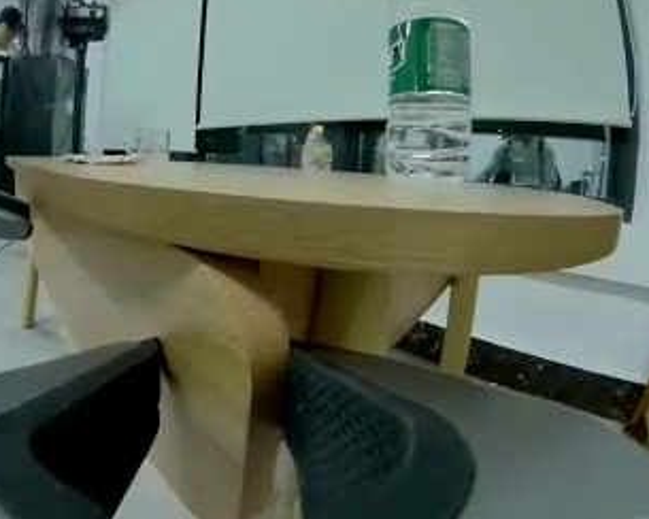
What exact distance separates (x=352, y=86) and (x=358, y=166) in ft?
0.932

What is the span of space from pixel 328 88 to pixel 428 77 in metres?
0.984

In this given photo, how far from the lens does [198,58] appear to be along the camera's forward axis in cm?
139.2

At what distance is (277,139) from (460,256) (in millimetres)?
1281

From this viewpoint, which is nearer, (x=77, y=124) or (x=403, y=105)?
(x=403, y=105)

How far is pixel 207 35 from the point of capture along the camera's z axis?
132.7cm

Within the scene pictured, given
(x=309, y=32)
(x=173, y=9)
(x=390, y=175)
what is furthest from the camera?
(x=173, y=9)

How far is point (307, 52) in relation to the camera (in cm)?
106.6

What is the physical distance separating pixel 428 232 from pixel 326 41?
1218 mm

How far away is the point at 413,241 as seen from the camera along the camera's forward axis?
74 millimetres

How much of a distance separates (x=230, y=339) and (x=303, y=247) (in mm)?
36

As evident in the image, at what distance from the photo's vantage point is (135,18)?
1.705 meters

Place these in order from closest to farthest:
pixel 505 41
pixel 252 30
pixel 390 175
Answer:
pixel 390 175 < pixel 505 41 < pixel 252 30

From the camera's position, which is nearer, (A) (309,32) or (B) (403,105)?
(B) (403,105)

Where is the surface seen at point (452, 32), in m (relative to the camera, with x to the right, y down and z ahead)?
(0.100, -0.151, 0.196)

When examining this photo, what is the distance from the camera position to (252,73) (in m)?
1.228

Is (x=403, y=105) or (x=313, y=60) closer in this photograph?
(x=403, y=105)

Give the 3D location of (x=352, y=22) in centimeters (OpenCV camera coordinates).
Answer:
(14.2, -80.0, 95.1)

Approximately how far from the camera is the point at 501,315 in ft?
2.479

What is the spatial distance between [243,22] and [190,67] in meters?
0.457

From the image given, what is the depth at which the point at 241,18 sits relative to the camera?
118.8 cm

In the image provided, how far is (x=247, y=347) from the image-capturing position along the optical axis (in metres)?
0.087

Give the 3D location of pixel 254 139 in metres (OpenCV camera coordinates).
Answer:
(-0.291, -0.522, 1.312)
